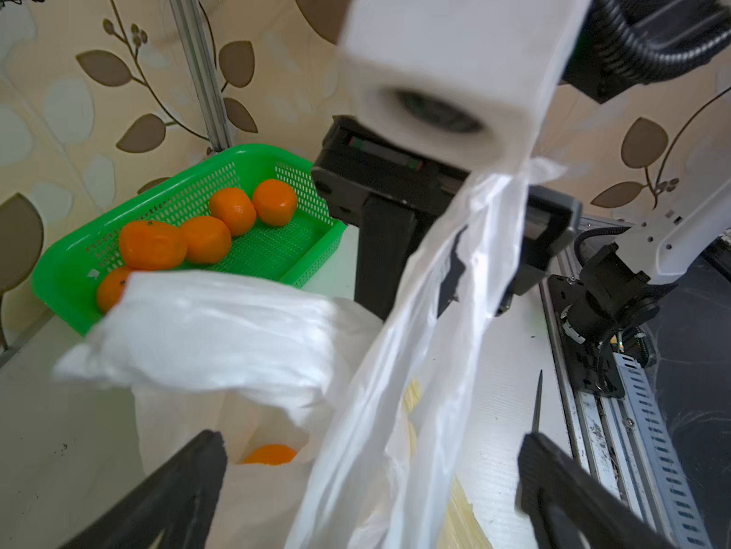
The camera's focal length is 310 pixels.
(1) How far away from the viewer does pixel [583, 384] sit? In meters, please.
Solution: 0.409 m
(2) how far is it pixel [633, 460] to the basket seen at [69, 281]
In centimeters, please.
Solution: 71.8 cm
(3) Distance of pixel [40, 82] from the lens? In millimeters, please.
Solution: 395 mm
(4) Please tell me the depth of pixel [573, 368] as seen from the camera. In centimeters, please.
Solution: 42.2 cm
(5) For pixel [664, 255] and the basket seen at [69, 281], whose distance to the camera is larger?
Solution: the basket seen at [69, 281]
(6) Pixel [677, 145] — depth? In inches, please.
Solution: 21.4 in
